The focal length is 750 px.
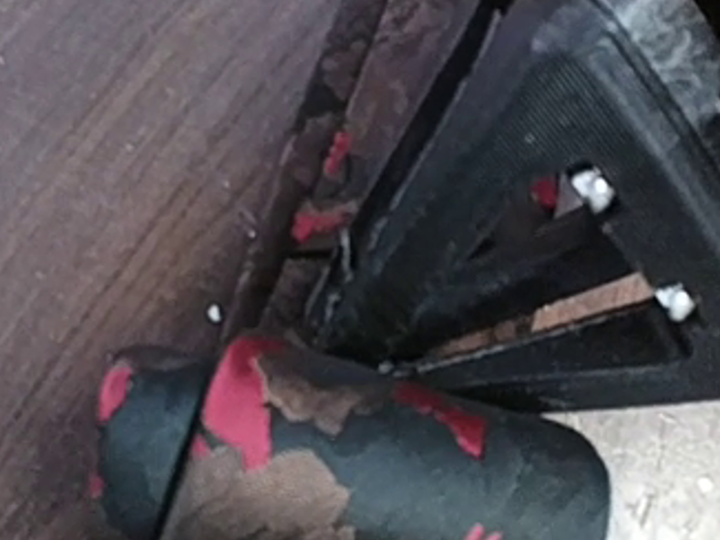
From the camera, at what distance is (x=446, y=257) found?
0.099 metres

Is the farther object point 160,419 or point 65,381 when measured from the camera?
point 65,381

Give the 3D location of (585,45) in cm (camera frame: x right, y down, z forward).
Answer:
(2.4, -2.3, 7.4)

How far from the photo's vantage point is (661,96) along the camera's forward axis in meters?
0.076

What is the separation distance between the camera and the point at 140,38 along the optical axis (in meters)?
0.191

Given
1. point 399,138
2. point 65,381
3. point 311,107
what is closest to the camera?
point 399,138

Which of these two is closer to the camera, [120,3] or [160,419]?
[160,419]

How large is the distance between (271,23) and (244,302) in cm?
8.4

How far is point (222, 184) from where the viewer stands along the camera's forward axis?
0.574ft

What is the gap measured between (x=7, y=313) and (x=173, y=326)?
1.52 inches

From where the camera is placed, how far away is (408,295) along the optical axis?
10.6 cm

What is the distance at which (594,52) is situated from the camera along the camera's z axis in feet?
0.242

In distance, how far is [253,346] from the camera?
0.089 meters

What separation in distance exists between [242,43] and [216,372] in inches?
5.21

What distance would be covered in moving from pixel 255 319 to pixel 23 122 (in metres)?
0.082

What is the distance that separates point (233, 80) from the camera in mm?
189

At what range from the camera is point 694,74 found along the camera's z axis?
7.4cm

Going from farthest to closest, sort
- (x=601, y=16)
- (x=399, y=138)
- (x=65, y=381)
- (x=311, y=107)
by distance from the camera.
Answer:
(x=311, y=107) → (x=65, y=381) → (x=399, y=138) → (x=601, y=16)

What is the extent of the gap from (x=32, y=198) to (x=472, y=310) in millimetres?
107

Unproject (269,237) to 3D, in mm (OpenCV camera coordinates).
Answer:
(-21, -7, 169)

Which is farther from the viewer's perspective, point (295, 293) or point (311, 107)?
point (311, 107)

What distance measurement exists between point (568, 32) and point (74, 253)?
0.126m

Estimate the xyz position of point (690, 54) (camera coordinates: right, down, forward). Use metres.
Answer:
(0.036, -0.023, 0.073)
